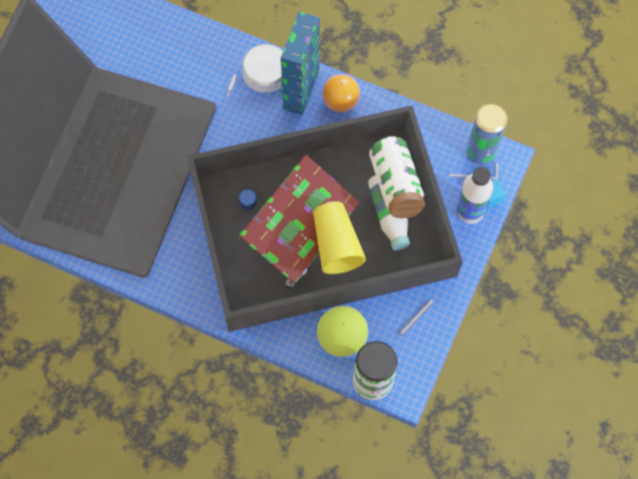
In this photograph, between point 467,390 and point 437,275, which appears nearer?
point 437,275

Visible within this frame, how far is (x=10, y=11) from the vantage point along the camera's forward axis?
3.072m

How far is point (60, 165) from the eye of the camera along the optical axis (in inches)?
79.69

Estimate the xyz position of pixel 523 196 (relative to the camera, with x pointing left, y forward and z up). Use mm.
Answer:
(-513, 2882, 108)

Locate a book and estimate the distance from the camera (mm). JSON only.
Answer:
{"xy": [294, 219], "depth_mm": 1920}

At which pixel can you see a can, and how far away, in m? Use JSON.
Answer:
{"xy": [262, 68], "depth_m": 2.073}

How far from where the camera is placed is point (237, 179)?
6.649 feet

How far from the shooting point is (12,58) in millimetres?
1913

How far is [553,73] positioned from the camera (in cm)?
301.4

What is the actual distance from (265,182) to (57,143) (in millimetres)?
374

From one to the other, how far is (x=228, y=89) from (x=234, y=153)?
167mm

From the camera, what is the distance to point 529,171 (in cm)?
290.8

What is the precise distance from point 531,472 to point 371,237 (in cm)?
92.1

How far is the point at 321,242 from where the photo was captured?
1.874m

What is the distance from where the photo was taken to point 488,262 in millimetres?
2814

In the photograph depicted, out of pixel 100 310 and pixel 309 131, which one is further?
pixel 100 310

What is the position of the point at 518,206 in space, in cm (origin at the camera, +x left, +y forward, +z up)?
(-49.8, 287.2, 8.3)

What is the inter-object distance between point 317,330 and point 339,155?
13.53 inches

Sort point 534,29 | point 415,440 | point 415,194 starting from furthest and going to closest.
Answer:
point 534,29 → point 415,440 → point 415,194
